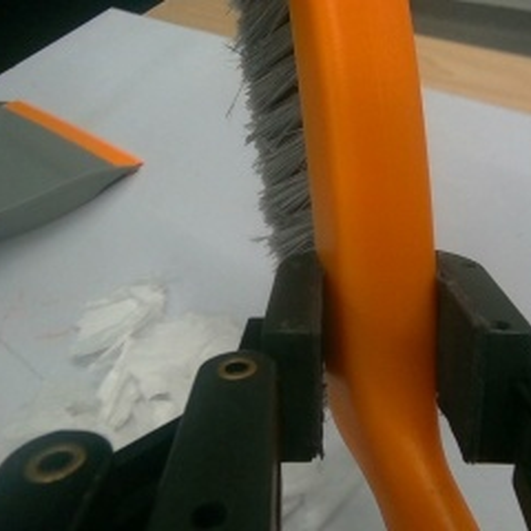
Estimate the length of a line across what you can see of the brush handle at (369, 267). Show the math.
True span: about 2.1 cm
Endpoints: (326, 273), (434, 259)
Span in the image = sqrt((434 - 326)^2 + (273 - 259)^2) = 109 px
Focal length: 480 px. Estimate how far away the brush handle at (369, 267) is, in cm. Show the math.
Distance = focal length * true span / span in the image = 480 * 2.1 / 109 = 9.2 cm
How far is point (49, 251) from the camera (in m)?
0.30
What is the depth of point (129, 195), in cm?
31.9
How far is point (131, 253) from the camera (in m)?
0.29
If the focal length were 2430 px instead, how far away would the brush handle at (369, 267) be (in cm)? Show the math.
Distance = focal length * true span / span in the image = 2430 * 2.1 / 109 = 46.8 cm
